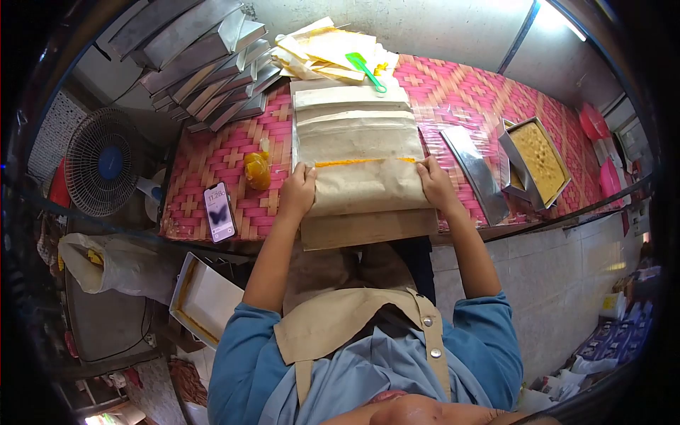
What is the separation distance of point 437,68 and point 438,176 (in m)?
0.492

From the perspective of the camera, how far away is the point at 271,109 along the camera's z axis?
1.810ft

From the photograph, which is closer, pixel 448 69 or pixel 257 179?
pixel 257 179

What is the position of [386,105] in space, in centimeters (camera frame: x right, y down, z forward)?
(13.2, -27.2, 50.7)

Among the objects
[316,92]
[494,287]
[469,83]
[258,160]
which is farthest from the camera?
[469,83]

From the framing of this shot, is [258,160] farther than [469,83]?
No

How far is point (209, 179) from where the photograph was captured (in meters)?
0.509

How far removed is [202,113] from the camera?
1.438 ft

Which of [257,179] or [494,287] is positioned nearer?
[494,287]

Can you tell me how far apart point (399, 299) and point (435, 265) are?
93.1cm

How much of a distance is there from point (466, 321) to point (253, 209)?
511 millimetres

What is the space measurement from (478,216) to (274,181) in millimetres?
500

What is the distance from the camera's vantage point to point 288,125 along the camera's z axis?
0.533 metres

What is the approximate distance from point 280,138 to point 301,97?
0.123 m

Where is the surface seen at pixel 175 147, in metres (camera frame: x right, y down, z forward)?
(-0.526, -0.208, 0.550)

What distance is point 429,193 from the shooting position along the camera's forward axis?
0.399m

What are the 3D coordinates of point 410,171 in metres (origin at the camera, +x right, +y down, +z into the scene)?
(0.152, -0.081, 0.423)

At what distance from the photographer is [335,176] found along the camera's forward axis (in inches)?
17.18

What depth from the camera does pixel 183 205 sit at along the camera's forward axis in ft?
1.632

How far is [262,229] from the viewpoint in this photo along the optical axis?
470 millimetres

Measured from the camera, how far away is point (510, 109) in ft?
1.732

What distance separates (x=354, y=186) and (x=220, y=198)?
33.0 cm

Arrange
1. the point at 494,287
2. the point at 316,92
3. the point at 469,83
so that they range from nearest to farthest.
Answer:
the point at 494,287
the point at 316,92
the point at 469,83
